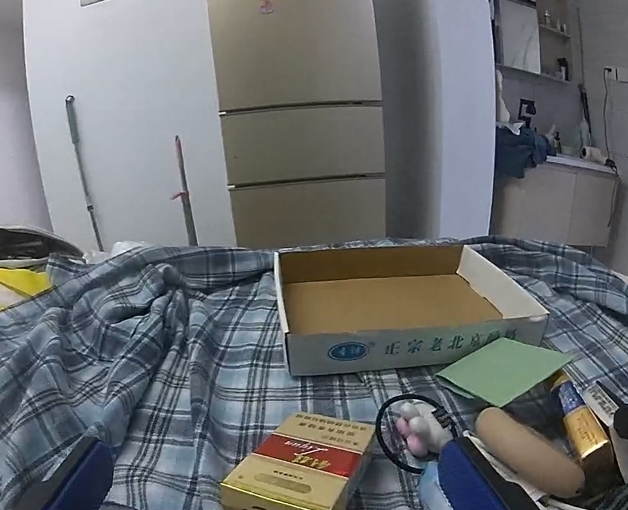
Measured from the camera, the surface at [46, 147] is 1.5 metres away.
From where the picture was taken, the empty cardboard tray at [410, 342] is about 0.3 metres away.
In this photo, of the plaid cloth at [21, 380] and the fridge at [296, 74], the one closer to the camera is the plaid cloth.
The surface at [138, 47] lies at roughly 1.4 metres from the camera.
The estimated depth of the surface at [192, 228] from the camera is 1.4 metres.
